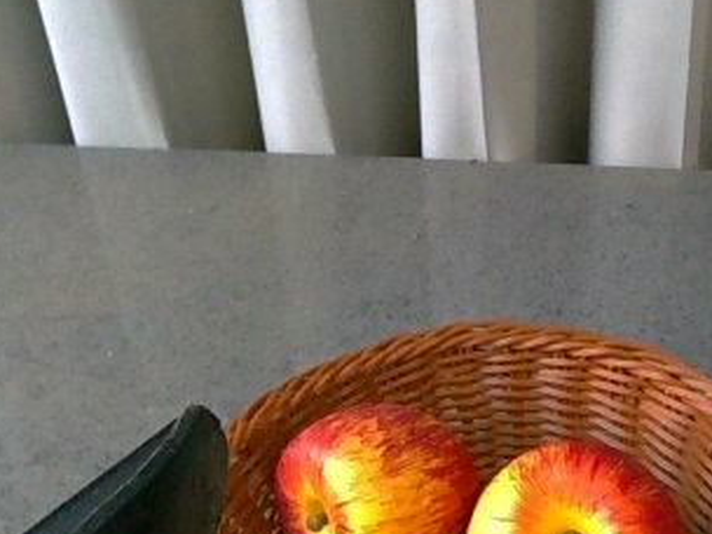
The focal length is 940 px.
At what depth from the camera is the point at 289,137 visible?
28.35 inches

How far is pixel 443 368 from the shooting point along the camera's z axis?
0.400m

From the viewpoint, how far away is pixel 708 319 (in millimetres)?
504

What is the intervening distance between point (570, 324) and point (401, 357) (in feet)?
0.493

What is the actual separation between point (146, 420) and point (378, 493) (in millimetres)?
207

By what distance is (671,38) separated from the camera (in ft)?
1.960

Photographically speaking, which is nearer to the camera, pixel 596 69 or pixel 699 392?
pixel 699 392

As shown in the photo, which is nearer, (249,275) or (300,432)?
(300,432)

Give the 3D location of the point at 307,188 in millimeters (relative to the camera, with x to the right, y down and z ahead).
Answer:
(-32, -56, 676)

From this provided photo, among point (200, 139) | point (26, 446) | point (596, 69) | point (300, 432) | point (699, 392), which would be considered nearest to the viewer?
point (699, 392)

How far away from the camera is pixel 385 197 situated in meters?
0.652

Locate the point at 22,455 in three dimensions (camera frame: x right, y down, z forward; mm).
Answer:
(-156, 89, 475)

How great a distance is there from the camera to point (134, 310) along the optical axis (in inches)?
22.42

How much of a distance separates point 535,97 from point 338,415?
39.6cm

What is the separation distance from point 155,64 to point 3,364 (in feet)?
0.900

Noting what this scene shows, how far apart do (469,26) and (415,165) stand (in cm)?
11.4

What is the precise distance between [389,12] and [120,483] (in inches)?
24.69

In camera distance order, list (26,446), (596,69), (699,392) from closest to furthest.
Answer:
(699,392) < (26,446) < (596,69)

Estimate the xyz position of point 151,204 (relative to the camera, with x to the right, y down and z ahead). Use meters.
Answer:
(-0.140, -0.044, 0.679)

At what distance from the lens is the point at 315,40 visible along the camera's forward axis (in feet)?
2.194

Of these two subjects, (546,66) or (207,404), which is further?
(546,66)

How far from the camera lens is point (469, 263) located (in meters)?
0.573

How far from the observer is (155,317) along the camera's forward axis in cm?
56.2
